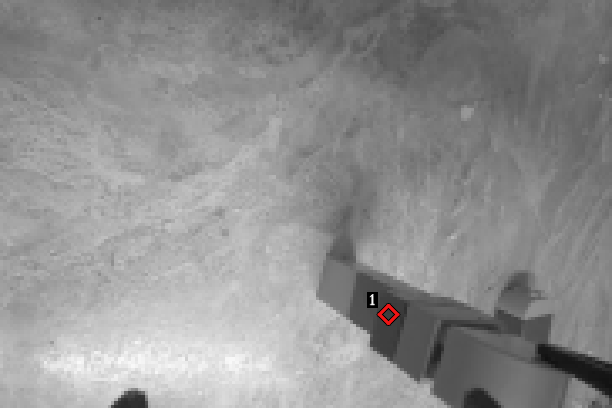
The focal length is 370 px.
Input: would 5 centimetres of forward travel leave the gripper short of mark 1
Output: Yep
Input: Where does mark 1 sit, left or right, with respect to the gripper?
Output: right
